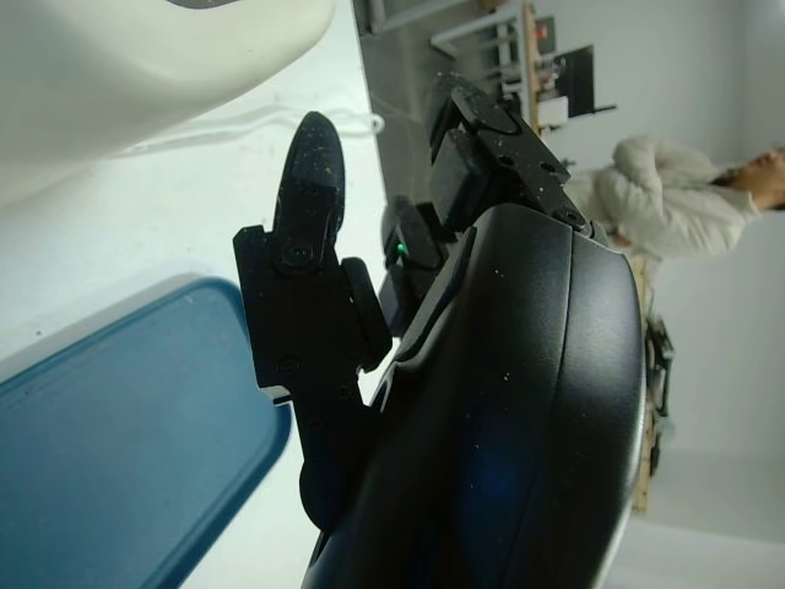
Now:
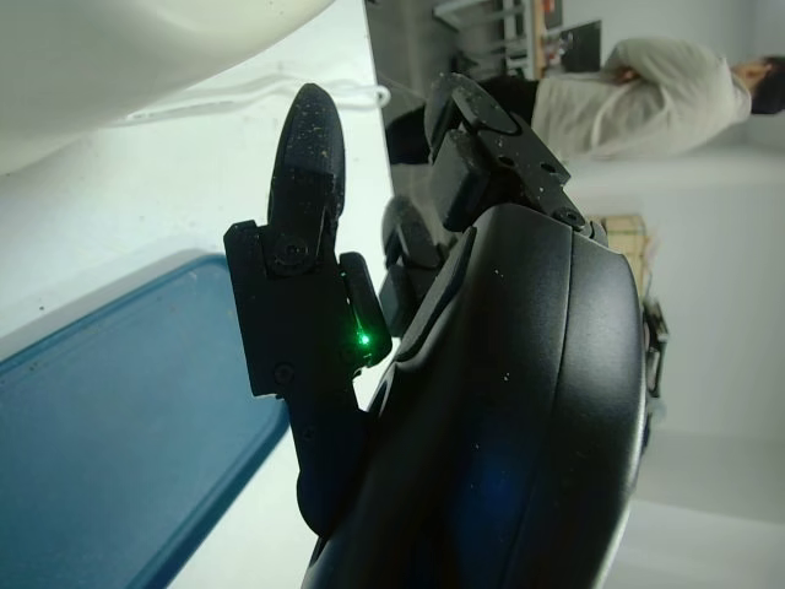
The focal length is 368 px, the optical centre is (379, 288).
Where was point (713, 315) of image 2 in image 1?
[717, 332]
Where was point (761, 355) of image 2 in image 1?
[767, 371]
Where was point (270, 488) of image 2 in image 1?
[263, 514]
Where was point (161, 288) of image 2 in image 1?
[156, 312]
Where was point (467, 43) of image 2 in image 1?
[464, 70]
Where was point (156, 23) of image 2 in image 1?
[141, 77]
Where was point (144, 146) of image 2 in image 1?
[142, 176]
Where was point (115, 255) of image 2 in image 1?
[112, 280]
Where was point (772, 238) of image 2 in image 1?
[772, 254]
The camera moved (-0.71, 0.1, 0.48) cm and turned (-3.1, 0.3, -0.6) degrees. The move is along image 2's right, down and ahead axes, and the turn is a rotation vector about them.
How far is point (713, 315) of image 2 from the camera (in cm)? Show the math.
Match in image 1: (717, 332)
Lens distortion: small
Without the rotation = (717, 332) rotated by (3.1, -0.3, 0.6) degrees = (711, 315)
Parallax in x = 711 − 713 = -2 px, too small to triangulate
Depth by eye ≈ 370.6 cm
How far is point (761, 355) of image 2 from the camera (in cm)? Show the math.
Match in image 1: (767, 371)
Lens distortion: too large to triangulate
Depth by eye ≈ 360.4 cm
